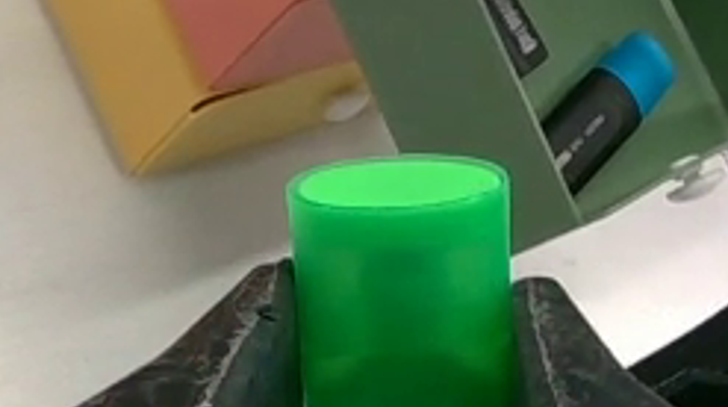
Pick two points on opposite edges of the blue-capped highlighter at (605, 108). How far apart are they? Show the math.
True span ≈ 2.7 cm
Endpoints: (578, 83), (633, 133)
Span in the image = sqrt((633 - 578)^2 + (133 - 83)^2) = 74 px
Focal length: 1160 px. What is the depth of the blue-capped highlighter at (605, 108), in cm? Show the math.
Depth = focal length * true span / span in the image = 1160 * 2.7 / 74 = 42.3 cm
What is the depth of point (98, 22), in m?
0.448
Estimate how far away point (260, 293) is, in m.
0.136
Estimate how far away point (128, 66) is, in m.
0.442
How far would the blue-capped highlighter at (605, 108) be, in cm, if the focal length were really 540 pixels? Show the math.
Depth = focal length * true span / span in the image = 540 * 2.7 / 74 = 19.7 cm
